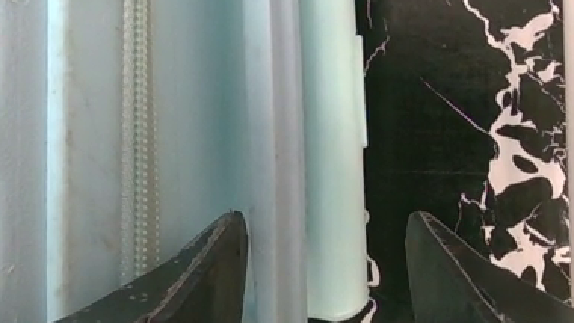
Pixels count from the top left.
Q1. The gripper must shift which way to line up with the zipper teeth, left or right? Answer in JSON.
A1. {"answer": "left"}

Q2. Please report the distance between the lens and the zipper teeth. Report lengths in m. Answer in JSON.
A2. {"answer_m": 0.111}

